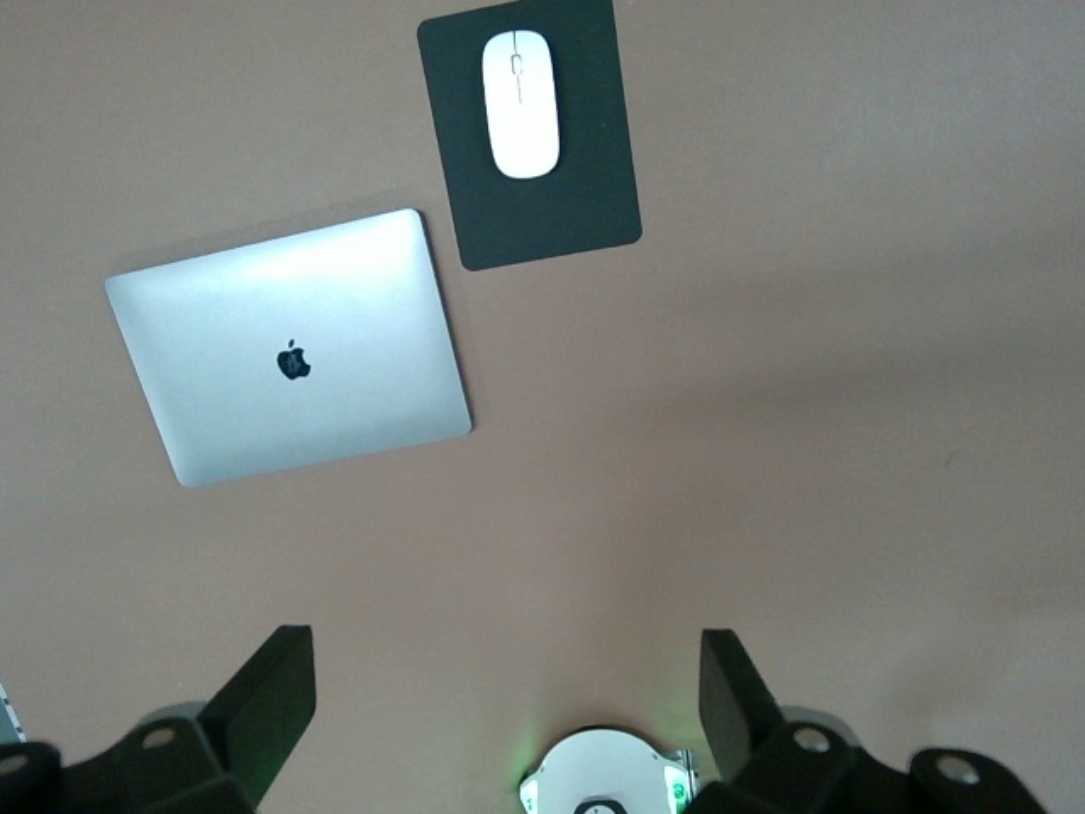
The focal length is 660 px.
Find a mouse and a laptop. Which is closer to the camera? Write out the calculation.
Mouse: pixel (517, 66), depth ~ 53.6 cm
Laptop: pixel (299, 348), depth ~ 61.3 cm
Comparison: 53.6 < 61.3
Answer: mouse
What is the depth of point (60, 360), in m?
0.630
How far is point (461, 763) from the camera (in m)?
0.743
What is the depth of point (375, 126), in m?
0.567
